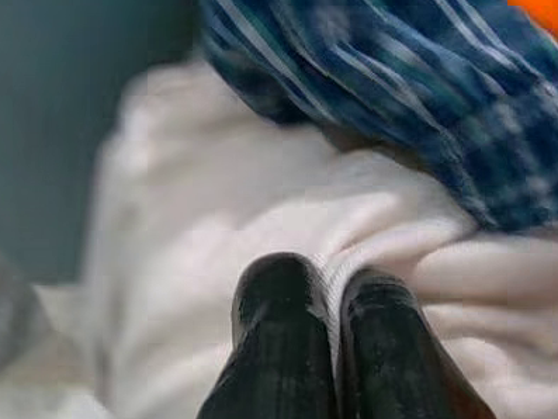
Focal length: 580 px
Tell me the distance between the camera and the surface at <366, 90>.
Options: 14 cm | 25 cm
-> 14 cm
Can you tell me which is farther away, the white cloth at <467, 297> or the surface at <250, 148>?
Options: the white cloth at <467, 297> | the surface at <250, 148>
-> the surface at <250, 148>
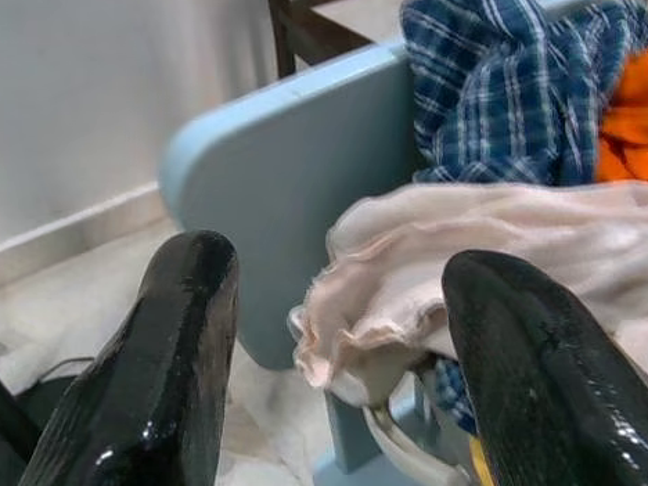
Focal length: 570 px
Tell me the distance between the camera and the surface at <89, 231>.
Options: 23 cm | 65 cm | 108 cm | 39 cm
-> 108 cm
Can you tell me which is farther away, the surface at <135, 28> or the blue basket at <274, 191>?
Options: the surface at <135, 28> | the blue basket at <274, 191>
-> the surface at <135, 28>
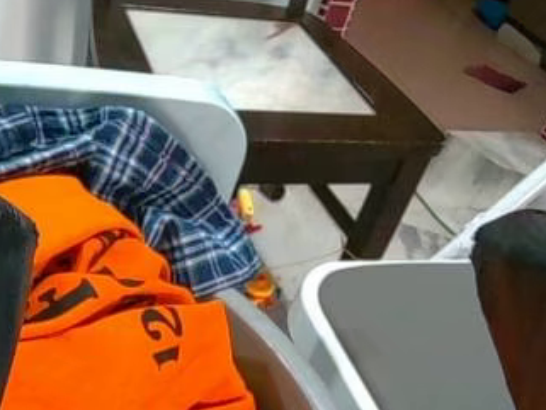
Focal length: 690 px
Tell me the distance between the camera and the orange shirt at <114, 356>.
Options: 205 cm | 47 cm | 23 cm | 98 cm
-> 23 cm
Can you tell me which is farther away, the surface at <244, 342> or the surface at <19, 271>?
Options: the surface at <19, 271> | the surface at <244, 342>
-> the surface at <244, 342>
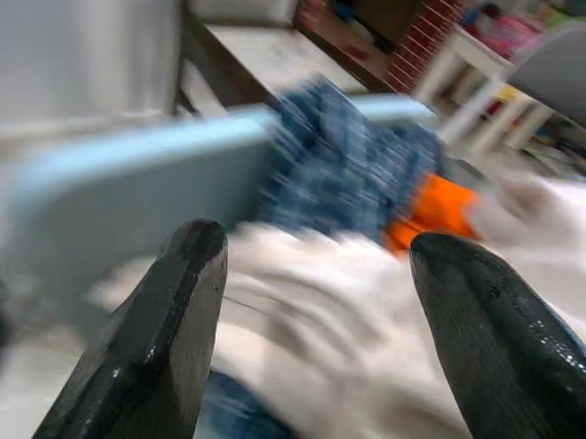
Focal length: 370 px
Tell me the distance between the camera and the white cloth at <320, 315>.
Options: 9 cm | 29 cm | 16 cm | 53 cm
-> 16 cm
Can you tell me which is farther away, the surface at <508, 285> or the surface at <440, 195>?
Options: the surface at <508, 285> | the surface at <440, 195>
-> the surface at <440, 195>
